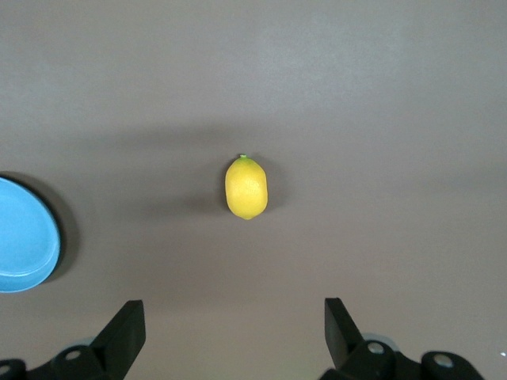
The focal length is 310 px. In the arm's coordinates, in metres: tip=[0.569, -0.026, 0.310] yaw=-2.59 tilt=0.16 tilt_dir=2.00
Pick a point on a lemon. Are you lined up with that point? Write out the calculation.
Lemon: pixel (245, 176)
Going straight down, the gripper lands at: (249, 182)
Error right in the image ≈ -0.005 m
Error up in the image ≈ 0.008 m
Image right, in the arm's axes = (cos(yaw), sin(yaw)) = (cos(-2.59), sin(-2.59)) = (-0.852, -0.524)
Image up, in the arm's axes = (-sin(yaw), cos(yaw)) = (0.524, -0.852)
Move = error right × image right + error up × image up = -0.005 × (-0.852, -0.524) + 0.008 × (0.524, -0.852) = (0.008, -0.004) m
Target = tip + move = (0.569, -0.026) + (0.008, -0.004) = (0.577, -0.030) m
Distance to move = √(0.008² + (-0.004)²) = 0.009 m
Lined up (within 0.02 m)? 0.009 < 0.02, so yes
